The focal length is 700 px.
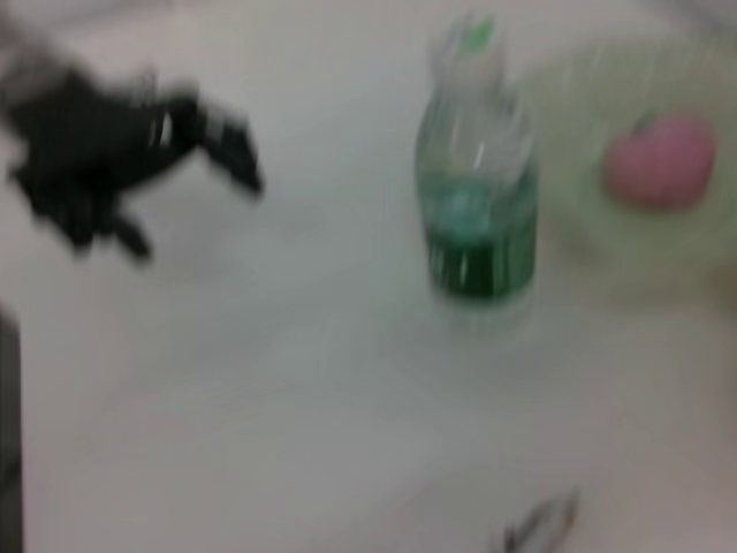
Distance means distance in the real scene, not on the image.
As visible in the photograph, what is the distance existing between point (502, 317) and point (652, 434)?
0.311 ft

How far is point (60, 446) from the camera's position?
382 mm

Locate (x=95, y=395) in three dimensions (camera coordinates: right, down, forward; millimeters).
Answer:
(-161, 67, 403)

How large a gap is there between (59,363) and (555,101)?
0.372 metres

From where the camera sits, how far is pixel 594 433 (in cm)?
34.2

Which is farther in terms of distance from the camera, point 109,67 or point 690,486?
point 109,67

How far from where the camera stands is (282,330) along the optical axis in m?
0.416

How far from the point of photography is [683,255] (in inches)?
16.33

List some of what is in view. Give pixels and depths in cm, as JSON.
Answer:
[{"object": "bottle", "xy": [475, 202], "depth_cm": 31.9}]

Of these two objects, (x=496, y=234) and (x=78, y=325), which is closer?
(x=496, y=234)

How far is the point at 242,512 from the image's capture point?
33.9cm

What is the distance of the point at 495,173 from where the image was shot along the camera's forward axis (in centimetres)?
31.2

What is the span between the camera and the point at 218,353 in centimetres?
41.1

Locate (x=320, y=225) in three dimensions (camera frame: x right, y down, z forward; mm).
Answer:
(-39, -37, 481)

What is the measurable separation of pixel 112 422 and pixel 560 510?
0.241m

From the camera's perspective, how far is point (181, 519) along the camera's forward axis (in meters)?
0.341

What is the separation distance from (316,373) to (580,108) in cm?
26.9
